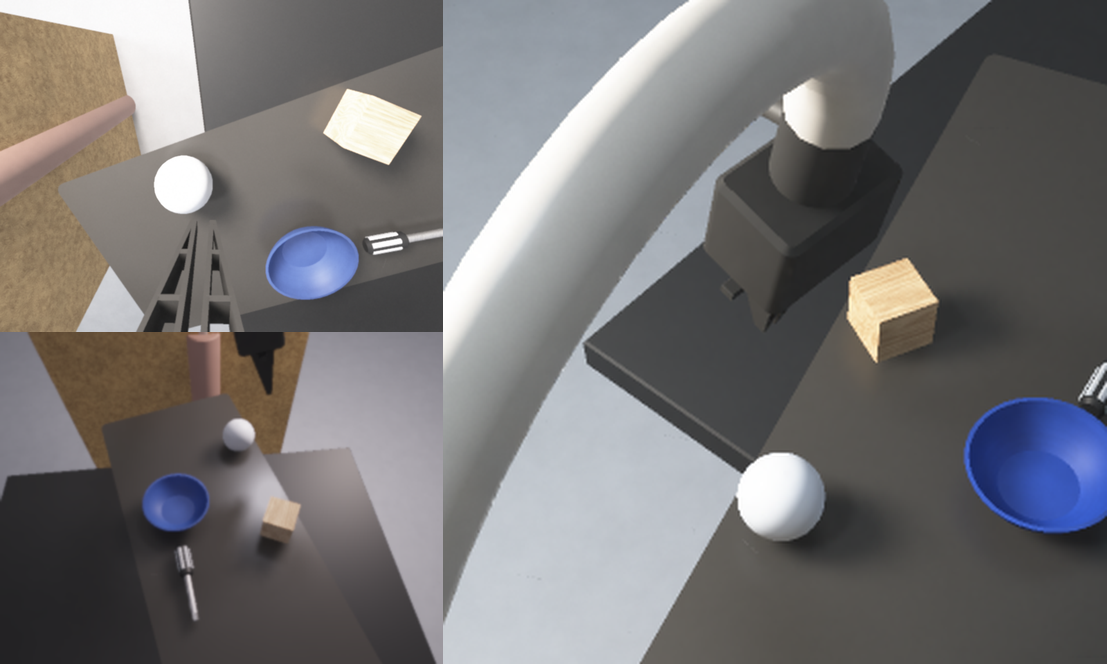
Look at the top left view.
**What depth does the camera see the ball at (183, 184) at? Measure in millimetres.**
about 230 mm

**How far is the ball at (183, 184) away from the bowl at (311, 262)? Measure in millimetres.**
about 210 mm

**Say the depth of the cube at (370, 126). Measure in millimetres.**
about 218 mm

**how far away is the screwdriver at (396, 241) from the camera in this shot
Measure in millimetres.**
about 302 mm

**Say how far the cube at (370, 126) is from the screwdriver at (396, 241). Measure in millimetres.**
about 166 mm

**When you look at this photo, can you tell me which of the two, the point at (89, 74) or the bowl at (311, 262), is positioned farther away from the camera that took it?**
the point at (89, 74)

**dist the point at (341, 39) to the point at (406, 104)? Measure in millimetres.**
about 95 mm

**From where the camera is, is the point at (127, 130) the more distant one compared to the point at (301, 187)? Yes or no?**
yes

